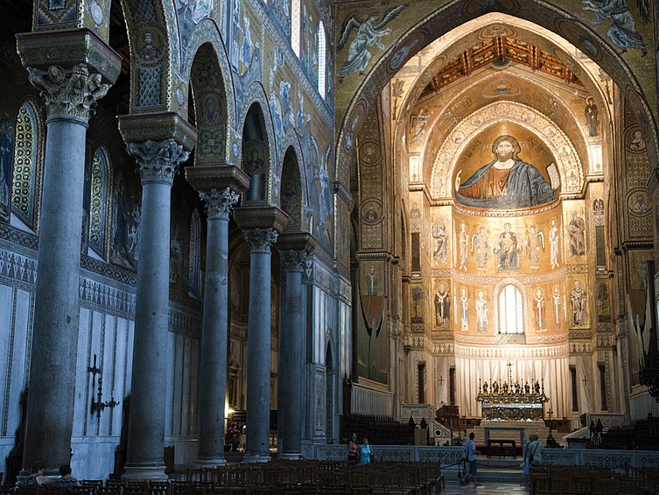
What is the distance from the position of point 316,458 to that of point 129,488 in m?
14.0

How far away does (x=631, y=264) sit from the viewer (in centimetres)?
3091

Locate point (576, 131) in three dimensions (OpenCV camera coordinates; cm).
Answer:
(1179, -552, 4094)

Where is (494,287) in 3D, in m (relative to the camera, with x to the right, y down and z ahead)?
(8.85, 2.16, 46.05)

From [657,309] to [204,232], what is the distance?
13960mm

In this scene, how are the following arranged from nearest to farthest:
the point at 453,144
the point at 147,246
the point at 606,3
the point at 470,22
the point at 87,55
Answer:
1. the point at 87,55
2. the point at 147,246
3. the point at 606,3
4. the point at 470,22
5. the point at 453,144

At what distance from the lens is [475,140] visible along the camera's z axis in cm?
4592

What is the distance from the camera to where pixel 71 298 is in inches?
416

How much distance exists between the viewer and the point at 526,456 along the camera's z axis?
1998cm

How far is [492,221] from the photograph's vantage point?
46.7 metres

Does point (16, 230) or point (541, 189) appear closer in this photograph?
point (16, 230)

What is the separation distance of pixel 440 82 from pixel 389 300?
12.1 metres

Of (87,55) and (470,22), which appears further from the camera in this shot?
(470,22)

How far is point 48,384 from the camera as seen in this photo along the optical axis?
403 inches

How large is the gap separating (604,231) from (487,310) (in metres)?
8.58

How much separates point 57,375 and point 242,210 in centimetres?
990

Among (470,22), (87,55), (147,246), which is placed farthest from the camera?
(470,22)

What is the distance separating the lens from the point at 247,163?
19.8m

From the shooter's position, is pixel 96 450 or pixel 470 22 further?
pixel 470 22

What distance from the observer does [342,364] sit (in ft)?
87.2

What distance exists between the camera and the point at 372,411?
1228 inches

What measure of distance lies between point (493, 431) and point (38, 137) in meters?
24.1

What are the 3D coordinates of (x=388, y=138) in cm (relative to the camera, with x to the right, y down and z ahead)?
(240, -444, 3501)
